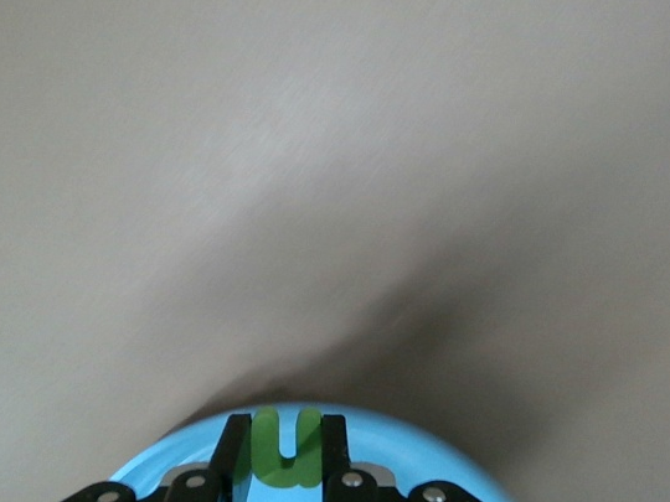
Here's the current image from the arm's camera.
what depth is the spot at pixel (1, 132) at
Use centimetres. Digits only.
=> 19
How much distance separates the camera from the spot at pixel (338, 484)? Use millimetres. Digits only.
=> 115
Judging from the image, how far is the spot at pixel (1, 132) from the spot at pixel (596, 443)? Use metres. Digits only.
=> 0.28
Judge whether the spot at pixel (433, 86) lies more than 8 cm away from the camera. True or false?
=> true
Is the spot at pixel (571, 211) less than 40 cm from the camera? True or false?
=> true
